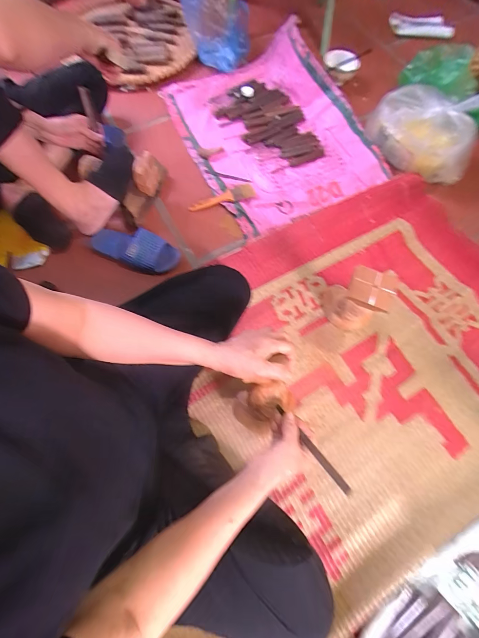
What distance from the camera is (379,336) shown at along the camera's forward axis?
0.663 m

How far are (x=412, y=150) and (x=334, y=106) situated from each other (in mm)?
265

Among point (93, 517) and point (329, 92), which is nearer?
point (93, 517)

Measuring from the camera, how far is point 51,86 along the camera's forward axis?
0.709 meters

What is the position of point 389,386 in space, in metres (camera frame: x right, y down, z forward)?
(0.326, 0.148, 0.633)

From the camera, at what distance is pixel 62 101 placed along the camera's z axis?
0.718 meters

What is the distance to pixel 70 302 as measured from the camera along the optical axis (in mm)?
353

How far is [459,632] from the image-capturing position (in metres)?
0.475

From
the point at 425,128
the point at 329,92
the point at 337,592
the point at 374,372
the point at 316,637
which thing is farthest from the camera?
the point at 329,92

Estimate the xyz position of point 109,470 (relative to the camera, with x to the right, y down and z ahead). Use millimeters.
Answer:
(-128, 148, 286)

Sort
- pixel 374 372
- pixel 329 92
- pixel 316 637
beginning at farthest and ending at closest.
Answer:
pixel 329 92 > pixel 374 372 > pixel 316 637

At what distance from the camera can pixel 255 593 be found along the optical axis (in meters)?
0.397

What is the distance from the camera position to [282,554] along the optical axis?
1.388 feet

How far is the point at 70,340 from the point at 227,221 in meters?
0.526

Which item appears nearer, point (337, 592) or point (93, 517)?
point (93, 517)

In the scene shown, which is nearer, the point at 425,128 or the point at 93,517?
the point at 93,517

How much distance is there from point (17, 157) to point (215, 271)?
0.402 metres

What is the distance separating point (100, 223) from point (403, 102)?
0.851 meters

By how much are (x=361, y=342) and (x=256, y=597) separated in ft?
1.594

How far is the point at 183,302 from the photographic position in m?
0.559

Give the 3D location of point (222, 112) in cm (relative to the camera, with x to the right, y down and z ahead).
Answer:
(-5.3, -62.8, 88.5)

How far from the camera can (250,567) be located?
40.3cm

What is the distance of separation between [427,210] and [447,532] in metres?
0.735
